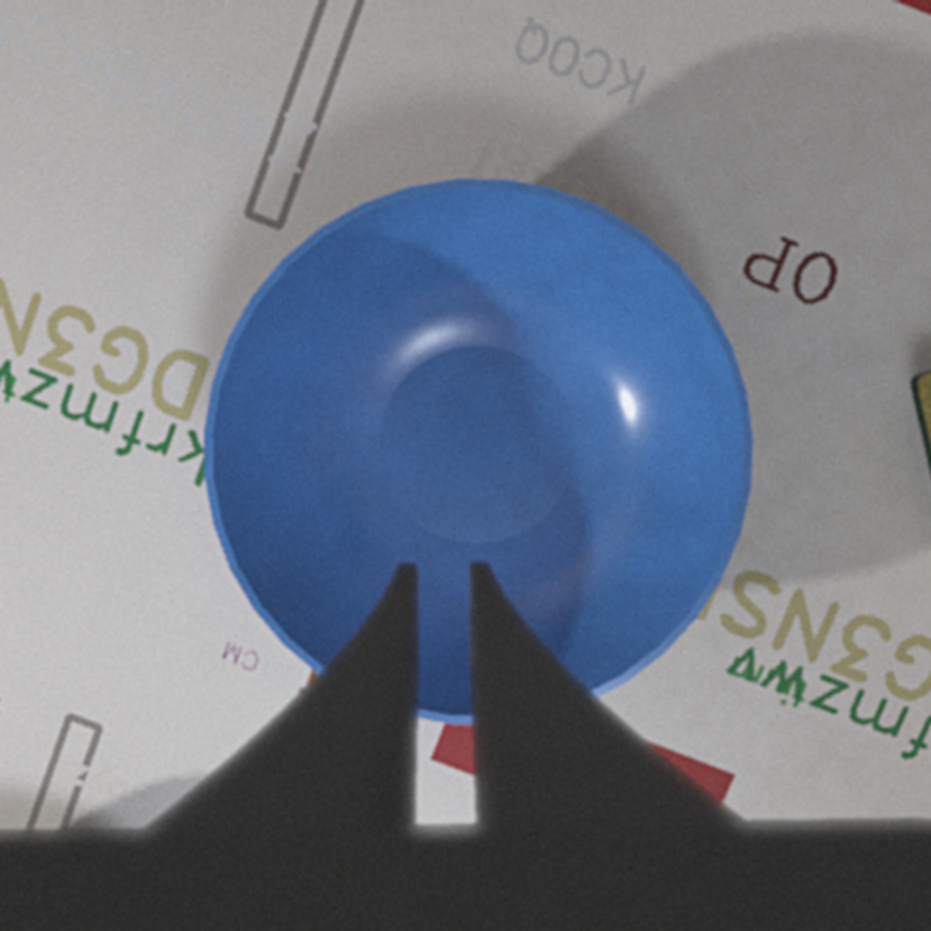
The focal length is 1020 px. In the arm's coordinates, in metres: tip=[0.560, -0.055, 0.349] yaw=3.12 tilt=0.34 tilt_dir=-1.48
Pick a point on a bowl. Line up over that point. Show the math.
Bowl: pixel (480, 433)
Where the gripper would land: (471, 432)
Error right in the image ≈ 0.004 m
Error up in the image ≈ 0.000 m
Image right, in the arm's axes = (cos(yaw), sin(yaw)) = (cos(3.12), sin(3.12)) = (-1.000, 0.022)
Image up, in the arm's axes = (-sin(yaw), cos(yaw)) = (-0.022, -1.000)
Move = error right × image right + error up × image up = 0.004 × (-1.000, 0.022) + 0.000 × (-0.022, -1.000) = (-0.004, 0.000) m
Goal = tip + move = (0.560, -0.055) + (-0.004, 0.000) = (0.556, -0.055) m
Length of the move = √((-0.004)² + 0.000²) = 0.004 m
Lined up already (within 0.02 m)? 0.004 < 0.02, so yes
